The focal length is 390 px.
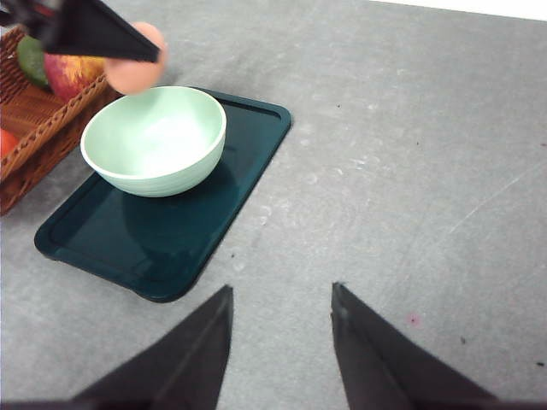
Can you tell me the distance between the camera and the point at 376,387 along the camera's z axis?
8.1 centimetres

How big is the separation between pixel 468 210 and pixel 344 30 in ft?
1.192

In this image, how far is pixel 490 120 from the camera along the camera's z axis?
44.7cm

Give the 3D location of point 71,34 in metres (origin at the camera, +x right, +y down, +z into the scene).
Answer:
(-0.152, -0.123, 0.282)

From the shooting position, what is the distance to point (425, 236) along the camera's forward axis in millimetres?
351

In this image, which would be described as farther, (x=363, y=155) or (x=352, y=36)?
(x=352, y=36)

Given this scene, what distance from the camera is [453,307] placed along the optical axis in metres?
0.308

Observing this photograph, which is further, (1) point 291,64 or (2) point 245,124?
(1) point 291,64

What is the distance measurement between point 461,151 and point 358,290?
8.15 inches

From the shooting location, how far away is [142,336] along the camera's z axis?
11.94 inches

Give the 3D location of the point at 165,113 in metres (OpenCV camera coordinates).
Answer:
(-0.124, -0.098, 0.416)

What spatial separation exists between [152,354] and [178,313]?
245 millimetres

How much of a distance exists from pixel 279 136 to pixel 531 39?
1.353ft

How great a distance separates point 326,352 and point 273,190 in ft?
0.549

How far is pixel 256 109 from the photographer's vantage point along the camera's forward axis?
0.470 metres

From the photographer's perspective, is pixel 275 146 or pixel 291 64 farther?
pixel 291 64

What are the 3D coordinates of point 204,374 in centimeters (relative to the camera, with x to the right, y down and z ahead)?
(-1.8, 4.0, 9.1)

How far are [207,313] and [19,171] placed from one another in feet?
1.209

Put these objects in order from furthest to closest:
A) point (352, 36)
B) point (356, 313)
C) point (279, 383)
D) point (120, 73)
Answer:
1. point (352, 36)
2. point (120, 73)
3. point (279, 383)
4. point (356, 313)

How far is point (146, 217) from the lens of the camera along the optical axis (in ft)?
1.224

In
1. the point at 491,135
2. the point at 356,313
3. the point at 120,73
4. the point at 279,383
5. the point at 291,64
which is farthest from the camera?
the point at 291,64

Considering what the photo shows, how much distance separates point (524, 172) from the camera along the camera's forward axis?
39.4 cm

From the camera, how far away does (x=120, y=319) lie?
1.026ft
